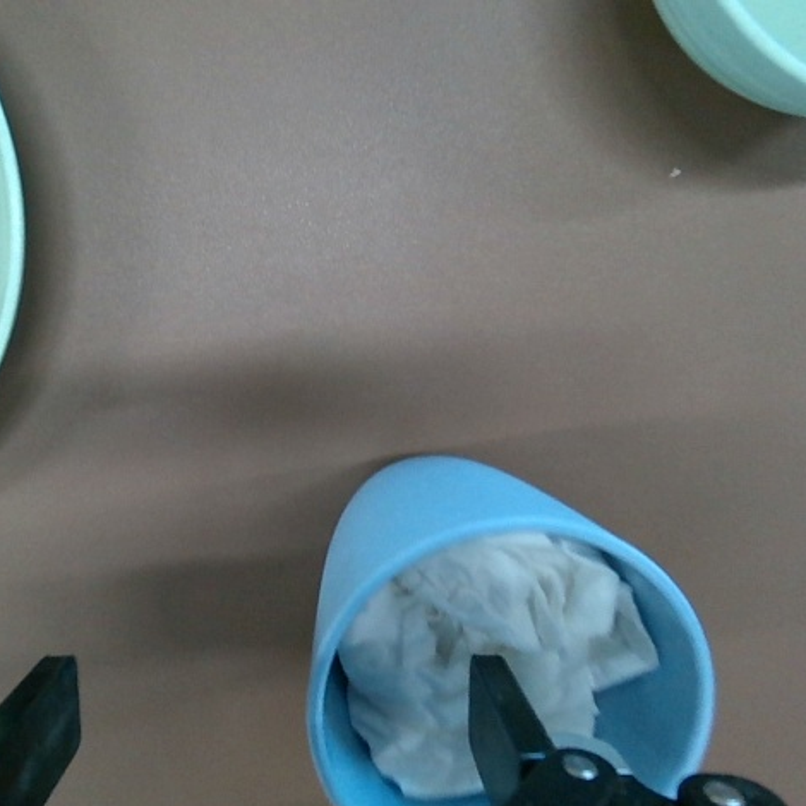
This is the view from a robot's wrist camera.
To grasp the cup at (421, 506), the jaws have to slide right.
